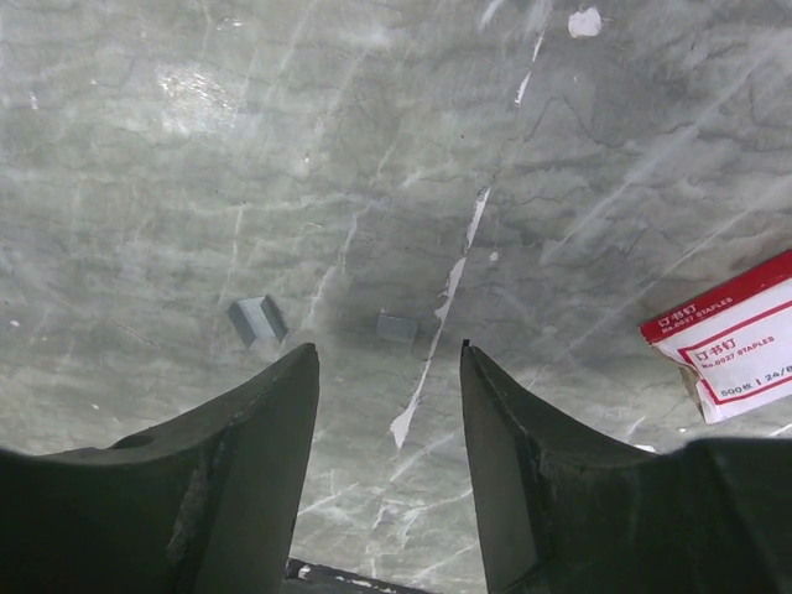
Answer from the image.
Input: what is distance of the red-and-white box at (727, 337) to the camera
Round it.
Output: about 5 in
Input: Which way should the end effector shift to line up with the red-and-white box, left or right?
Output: right
